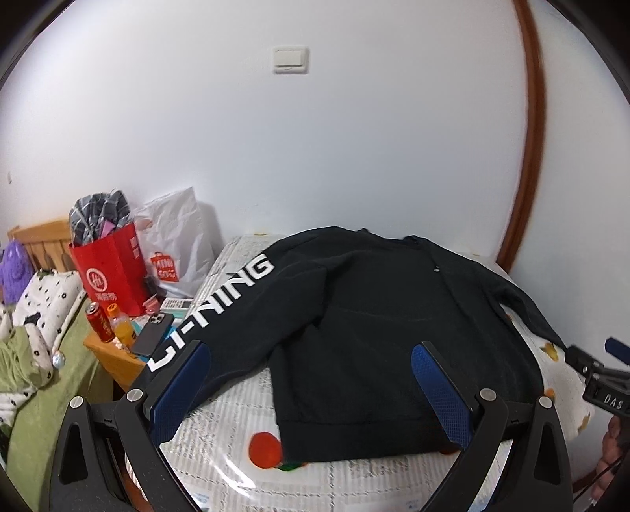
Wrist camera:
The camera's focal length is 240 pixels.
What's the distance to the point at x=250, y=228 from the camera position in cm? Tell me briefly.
68.1 cm, roughly.

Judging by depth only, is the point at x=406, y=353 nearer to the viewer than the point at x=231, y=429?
Nope.

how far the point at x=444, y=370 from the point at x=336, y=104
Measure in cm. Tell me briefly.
About 63.7 cm, straight-line.

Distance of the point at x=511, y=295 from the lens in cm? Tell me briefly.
45.4 cm or so.

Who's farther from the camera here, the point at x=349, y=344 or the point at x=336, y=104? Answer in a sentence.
The point at x=336, y=104 is farther.

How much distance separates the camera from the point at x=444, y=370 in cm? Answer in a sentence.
It's roughly 7.7 cm from the lens.

